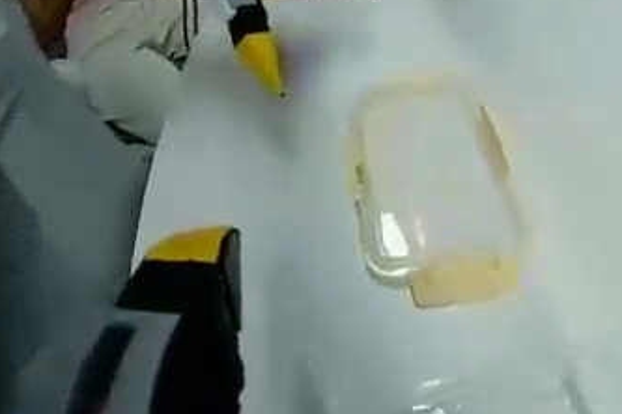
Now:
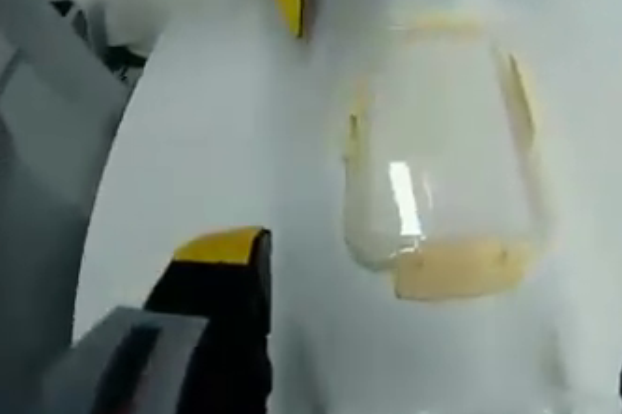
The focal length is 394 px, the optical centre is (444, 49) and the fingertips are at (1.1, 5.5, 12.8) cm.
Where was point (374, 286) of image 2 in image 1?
[394, 299]
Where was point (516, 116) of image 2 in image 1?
[490, 151]
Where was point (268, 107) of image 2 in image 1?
[276, 165]
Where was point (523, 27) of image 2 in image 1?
[488, 75]
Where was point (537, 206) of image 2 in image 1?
[519, 223]
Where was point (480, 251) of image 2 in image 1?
[477, 263]
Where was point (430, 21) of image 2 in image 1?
[402, 80]
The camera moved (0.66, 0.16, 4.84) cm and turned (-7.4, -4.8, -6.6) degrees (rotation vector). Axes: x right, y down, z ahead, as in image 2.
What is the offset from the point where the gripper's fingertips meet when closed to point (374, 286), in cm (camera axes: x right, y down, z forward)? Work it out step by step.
Match in image 1: (394, 299)
Lens distortion: too large to triangulate
Depth ≈ 16.4 cm
Right of the camera ≈ -3.4 cm
Down from the camera ≈ 11.5 cm
From the fingertips = (right, down, depth) − fingertips = (-3.4, 11.5, 16.4) − (1.1, 5.5, 12.8) = (-4.5, 6.0, 3.6) cm
Between the fingers? no
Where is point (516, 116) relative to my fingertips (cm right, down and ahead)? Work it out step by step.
Match in image 1: (490, 151)
Lens distortion: too large to triangulate
Depth ≈ 25.3 cm
Right of the camera = (x − centre x) × depth ÷ focal length = (516 − 444) × 25.3 ÷ 394 = 4.6 cm
Down from the camera = (y − centre y) × depth ÷ focal length = (116 − 49) × 25.3 ÷ 394 = 4.3 cm
From the fingertips = (right, down, depth) − fingertips = (4.6, 4.3, 25.3) − (1.1, 5.5, 12.8) = (3.5, -1.2, 12.5) cm
Between the fingers? no
